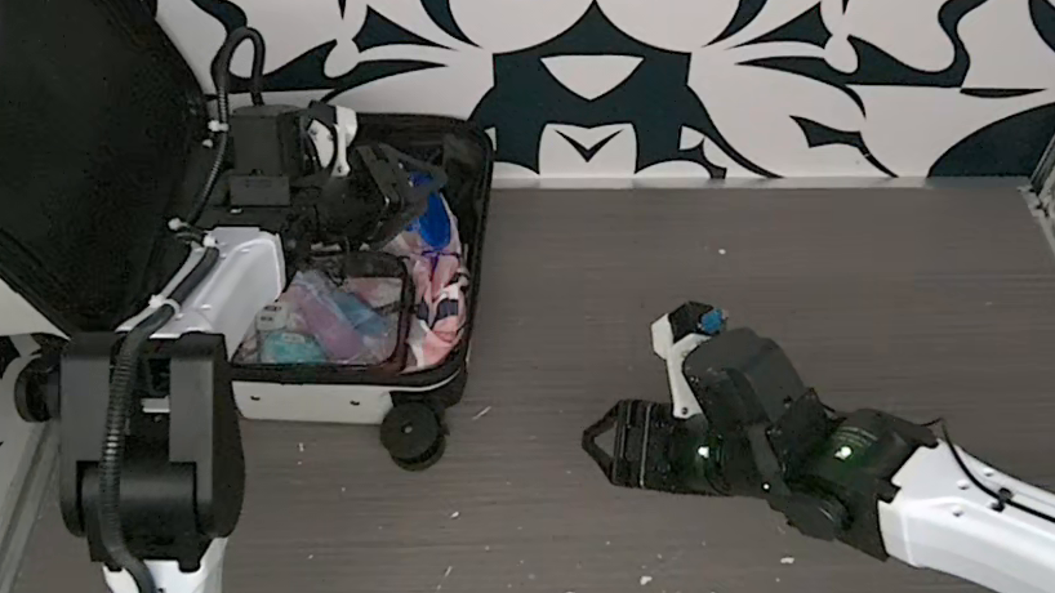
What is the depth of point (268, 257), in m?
0.751
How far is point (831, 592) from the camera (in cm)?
90.4
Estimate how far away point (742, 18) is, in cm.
111.5
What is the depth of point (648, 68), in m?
1.161
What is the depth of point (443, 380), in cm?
95.9
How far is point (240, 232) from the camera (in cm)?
75.2
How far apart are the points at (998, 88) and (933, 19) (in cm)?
16.1
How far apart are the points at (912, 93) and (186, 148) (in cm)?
86.7
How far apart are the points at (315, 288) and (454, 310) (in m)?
0.151
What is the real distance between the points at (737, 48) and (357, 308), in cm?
53.3
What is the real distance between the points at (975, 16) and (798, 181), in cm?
28.3
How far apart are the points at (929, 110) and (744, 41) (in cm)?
26.3
